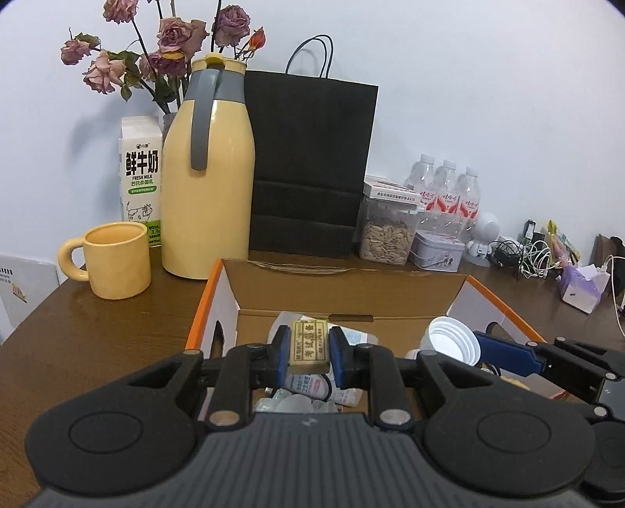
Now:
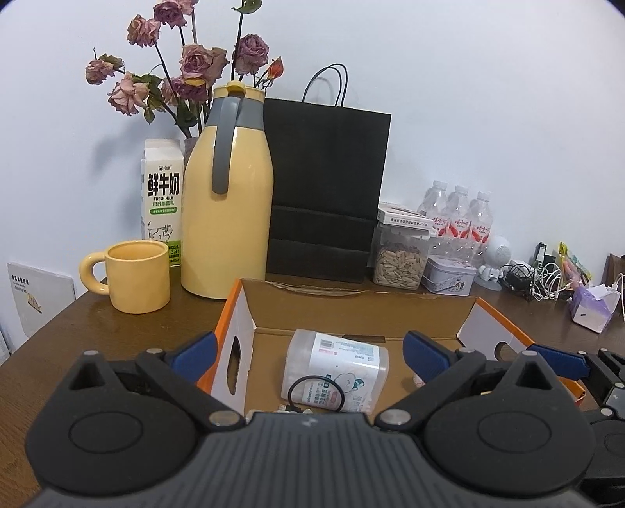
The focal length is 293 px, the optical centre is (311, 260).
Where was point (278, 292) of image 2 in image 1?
[261, 271]
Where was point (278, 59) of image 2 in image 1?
[260, 29]
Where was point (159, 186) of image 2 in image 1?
[137, 165]
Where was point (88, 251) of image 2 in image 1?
[67, 237]
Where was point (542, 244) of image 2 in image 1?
[531, 221]
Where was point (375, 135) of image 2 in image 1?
[362, 107]
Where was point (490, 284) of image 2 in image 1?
[478, 260]
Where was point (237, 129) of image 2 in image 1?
[216, 102]
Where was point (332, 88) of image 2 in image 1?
[317, 59]
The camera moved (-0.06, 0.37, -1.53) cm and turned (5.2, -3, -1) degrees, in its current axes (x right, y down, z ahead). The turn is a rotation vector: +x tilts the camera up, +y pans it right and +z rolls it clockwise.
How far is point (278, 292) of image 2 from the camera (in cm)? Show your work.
Same point in image 1: (261, 271)
Lens distortion: small
Corrected for the turn = (261, 271) rotated by (-5.2, 3, 1) degrees = (276, 297)
Parallax in y = 297 - 292 = 5 px, too small to triangulate
Estimated depth ≈ 33.6 cm
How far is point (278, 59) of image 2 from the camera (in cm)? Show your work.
Same point in image 1: (260, 29)
Lens distortion: too large to triangulate
Estimated depth ≈ 35.6 cm
